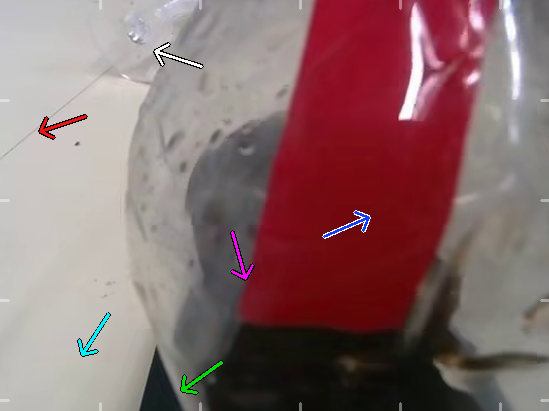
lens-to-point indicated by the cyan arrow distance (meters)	0.138
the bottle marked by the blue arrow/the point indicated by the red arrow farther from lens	point indicated by the red arrow
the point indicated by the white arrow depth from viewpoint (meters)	0.287
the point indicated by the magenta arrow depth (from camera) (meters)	0.098
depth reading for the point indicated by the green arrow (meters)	0.078
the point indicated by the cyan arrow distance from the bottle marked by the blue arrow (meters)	0.103
